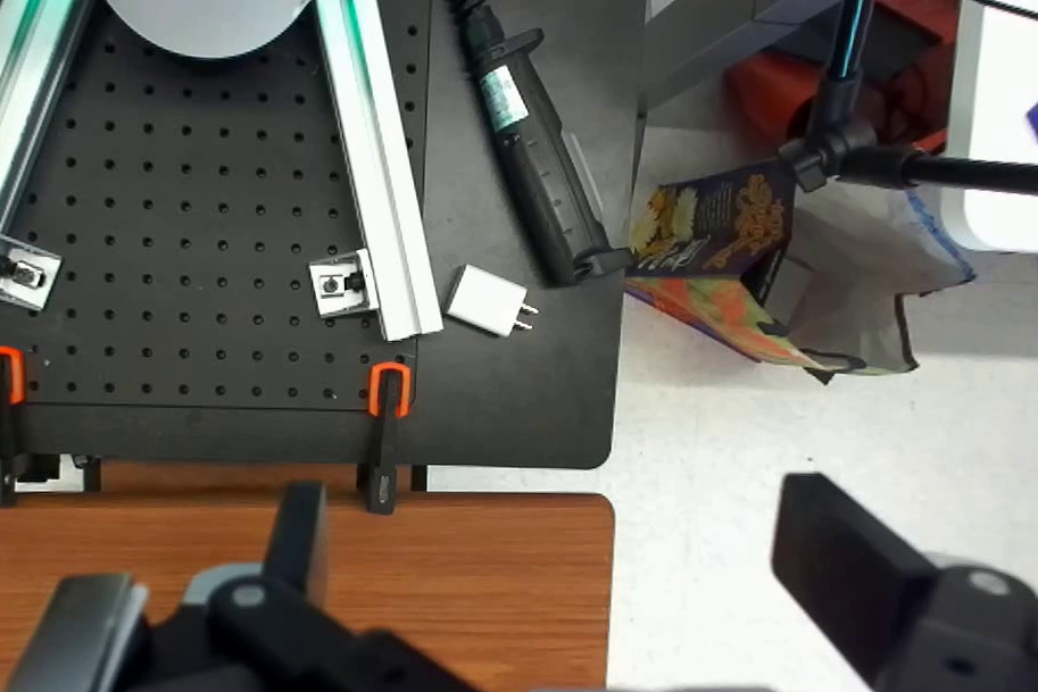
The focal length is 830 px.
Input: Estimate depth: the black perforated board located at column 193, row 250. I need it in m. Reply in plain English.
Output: The black perforated board located at column 193, row 250 appears at a camera distance of 0.579 meters.
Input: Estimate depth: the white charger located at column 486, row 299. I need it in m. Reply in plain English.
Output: The white charger located at column 486, row 299 appears at a camera distance of 0.593 meters.
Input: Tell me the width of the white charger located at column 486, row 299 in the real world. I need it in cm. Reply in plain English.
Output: A grasp on the white charger located at column 486, row 299 requires a jaw opening of about 5.2 centimeters.
